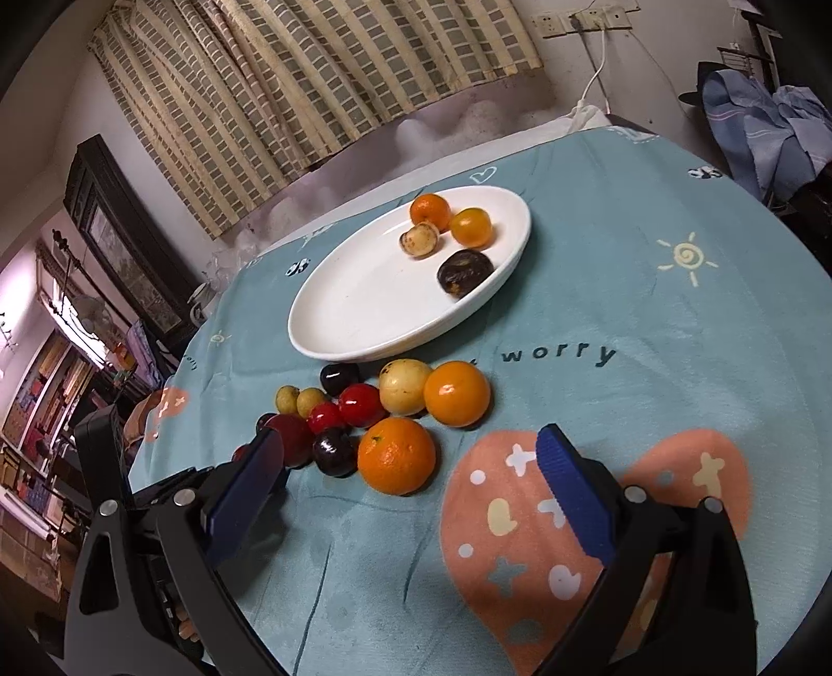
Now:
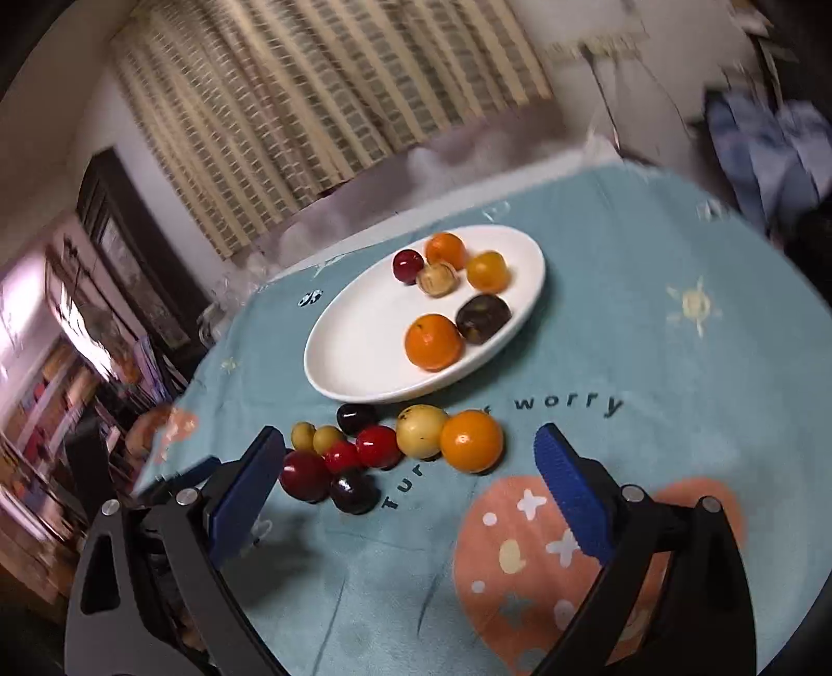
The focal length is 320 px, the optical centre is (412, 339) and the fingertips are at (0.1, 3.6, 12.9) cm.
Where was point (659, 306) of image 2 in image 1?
[650, 257]
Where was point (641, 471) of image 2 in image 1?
[638, 423]
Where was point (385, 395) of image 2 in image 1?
[367, 350]
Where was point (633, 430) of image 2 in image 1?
[627, 379]
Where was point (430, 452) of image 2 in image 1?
[415, 408]
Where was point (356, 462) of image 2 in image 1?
[340, 421]
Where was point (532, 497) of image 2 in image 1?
[521, 452]
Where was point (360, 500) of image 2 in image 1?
[343, 462]
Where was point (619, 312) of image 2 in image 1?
[609, 263]
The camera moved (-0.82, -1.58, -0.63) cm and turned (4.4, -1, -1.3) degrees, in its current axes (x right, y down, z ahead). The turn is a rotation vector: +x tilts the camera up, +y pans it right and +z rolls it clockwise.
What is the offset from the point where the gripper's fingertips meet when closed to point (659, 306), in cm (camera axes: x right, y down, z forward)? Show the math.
Match in image 1: (650, 257)
Lens distortion: too large to triangulate
Depth ≈ 17.2 cm
Right of the camera ≈ 17.1 cm
Down from the camera ≈ -2.3 cm
From the fingertips = (right, down, depth) - fingertips = (17.1, -2.3, 17.2) - (0.1, 3.6, 12.9) = (17.0, -5.9, 4.3) cm
If I closed now, would that point be between the fingertips? no
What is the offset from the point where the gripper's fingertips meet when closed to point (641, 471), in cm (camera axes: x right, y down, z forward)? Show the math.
Match in image 1: (638, 423)
Lens distortion: too large to triangulate
Depth ≈ 12.1 cm
Right of the camera ≈ 11.7 cm
Down from the camera ≈ 6.7 cm
From the fingertips = (right, down, depth) - fingertips = (11.7, 6.7, 12.1) - (0.1, 3.6, 12.9) = (11.6, 3.1, -0.8) cm
If I closed now, would that point be between the fingertips? no
